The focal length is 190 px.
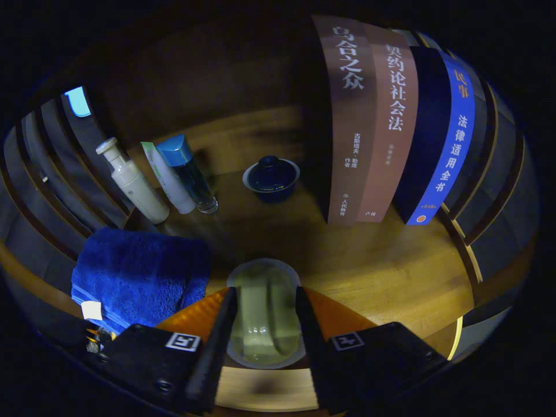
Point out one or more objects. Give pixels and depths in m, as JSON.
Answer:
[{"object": "wooden countertop", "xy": [385, 266], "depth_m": 0.178}, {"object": "dark blue lidded cup", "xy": [271, 178], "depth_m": 0.235}, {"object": "cream pump bottle", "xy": [133, 182], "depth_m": 0.213}, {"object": "blue-capped bottle", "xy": [191, 174], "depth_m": 0.223}, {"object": "folded blue towel", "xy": [139, 275], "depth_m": 0.140}]

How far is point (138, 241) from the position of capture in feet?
0.548

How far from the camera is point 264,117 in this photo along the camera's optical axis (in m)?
0.267

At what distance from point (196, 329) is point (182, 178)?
20.9 centimetres

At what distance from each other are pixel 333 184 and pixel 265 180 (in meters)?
0.090

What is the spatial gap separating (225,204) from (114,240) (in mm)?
178

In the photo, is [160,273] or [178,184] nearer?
[160,273]

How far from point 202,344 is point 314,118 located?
32.8 centimetres

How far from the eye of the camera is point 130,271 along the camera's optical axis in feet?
0.465

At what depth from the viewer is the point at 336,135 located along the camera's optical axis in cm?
13.7

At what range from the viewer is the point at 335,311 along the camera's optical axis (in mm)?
93

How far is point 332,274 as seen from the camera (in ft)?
0.603

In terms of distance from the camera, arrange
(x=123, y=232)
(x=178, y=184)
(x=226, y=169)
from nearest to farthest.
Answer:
(x=123, y=232), (x=178, y=184), (x=226, y=169)

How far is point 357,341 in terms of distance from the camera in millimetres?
54

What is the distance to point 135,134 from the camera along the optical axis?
25.1cm

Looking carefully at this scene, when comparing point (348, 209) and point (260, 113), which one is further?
point (260, 113)

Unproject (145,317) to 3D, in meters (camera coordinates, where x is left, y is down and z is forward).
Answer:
(0.116, 0.110, 0.108)

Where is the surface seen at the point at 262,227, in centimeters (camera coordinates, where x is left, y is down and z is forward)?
(2.0, 2.9, 24.4)
